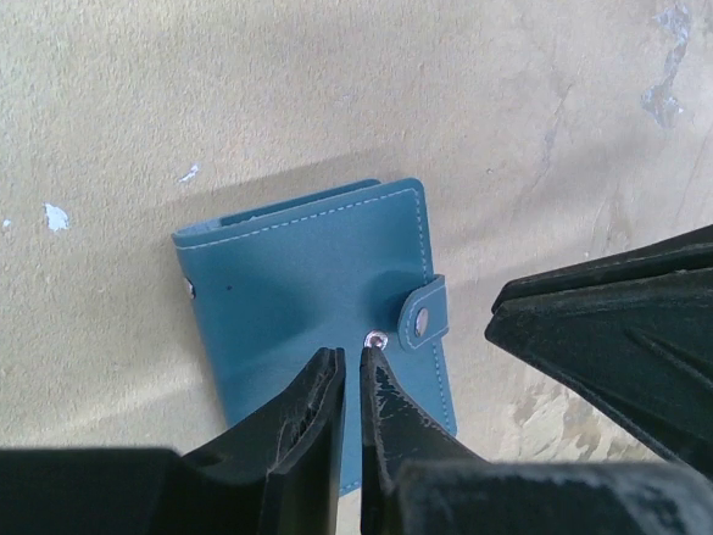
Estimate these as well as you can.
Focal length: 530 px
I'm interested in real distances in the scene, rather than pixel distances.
[request] Distance from the spot at [20, 380] to the spot at [98, 104]? Tell me briefly.
[reply] It's about 0.078 meters.
[request] Okay, the spot at [524, 60] versus the spot at [98, 104]: which one's closer to the camera? Tell me briefly.
[reply] I'd say the spot at [98, 104].
[request] Along the viewing direction, how far away is the spot at [166, 318]? Tell me briefly.
[reply] Somewhere near 0.161 meters.
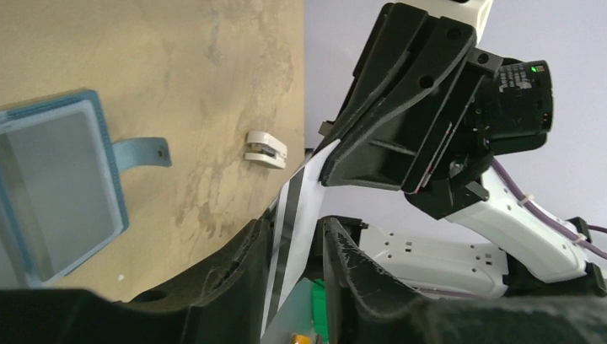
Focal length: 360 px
[request] Distance from the spot at [410, 167] to the spot at [438, 110]? Tell me briefly.
[reply] It's about 0.037 meters.
[request] Okay, the spot at [23, 104] versus the spot at [182, 129]: which one's closer to the camera? Tell me briefly.
[reply] I'd say the spot at [23, 104].
[request] Along the viewing direction, how far away is the spot at [288, 34]? Tell me briefly.
[reply] Somewhere near 0.603 meters.
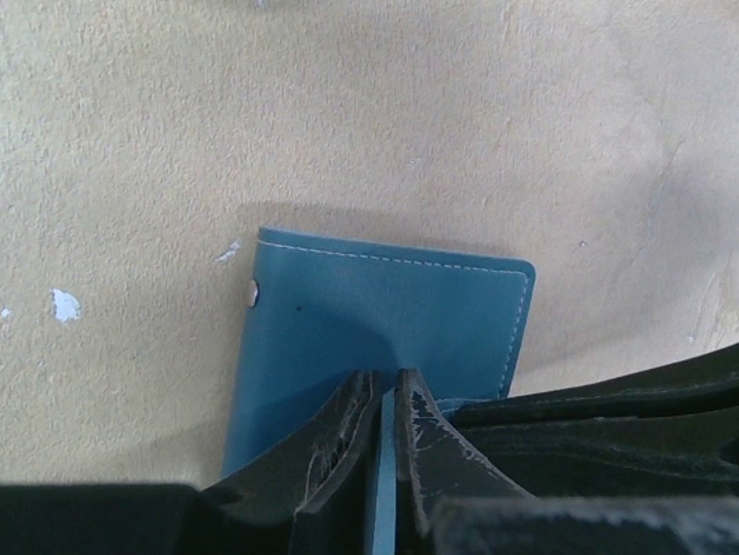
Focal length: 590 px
[request] Distance from the spot at [651, 160] to the spot at [552, 425]? Tell me briefly.
[reply] It's about 0.118 meters.
[request] Okay, the spot at [651, 160] versus the spot at [149, 457]: which one's closer to the camera? Tell me briefly.
[reply] I'd say the spot at [149, 457].
[request] Along the viewing direction, how far away is the spot at [120, 312]? Tell me briefly.
[reply] Somewhere near 0.139 meters.
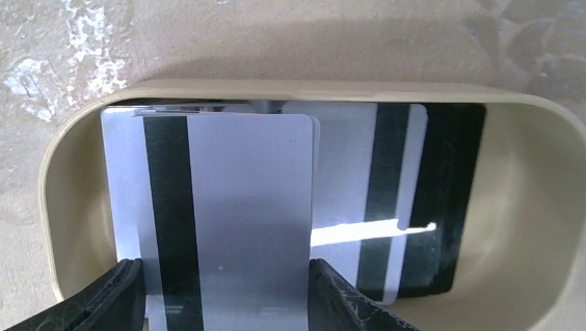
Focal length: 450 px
[request] Distance from the spot at [407, 216] to the spot at [143, 39]? Tell me briefly.
[reply] It's about 0.125 meters.
[request] Okay, the spot at [143, 39] versus the spot at [237, 276]: which one's closer to the camera? Tell me briefly.
[reply] I'd say the spot at [237, 276].
[request] Along the viewing direction, how far away is the spot at [573, 327]? Tell me briefly.
[reply] Somewhere near 0.233 meters.
